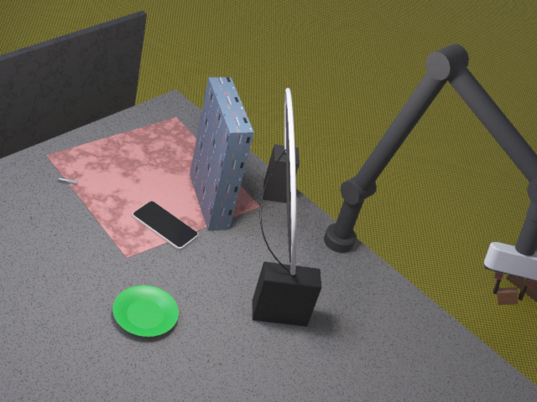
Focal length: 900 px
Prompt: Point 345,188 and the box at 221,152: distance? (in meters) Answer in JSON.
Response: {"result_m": 0.31}

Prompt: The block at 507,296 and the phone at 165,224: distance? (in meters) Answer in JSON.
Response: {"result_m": 0.81}

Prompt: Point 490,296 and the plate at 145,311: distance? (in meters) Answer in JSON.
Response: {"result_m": 1.81}

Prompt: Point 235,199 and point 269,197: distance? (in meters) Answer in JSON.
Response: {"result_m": 0.19}

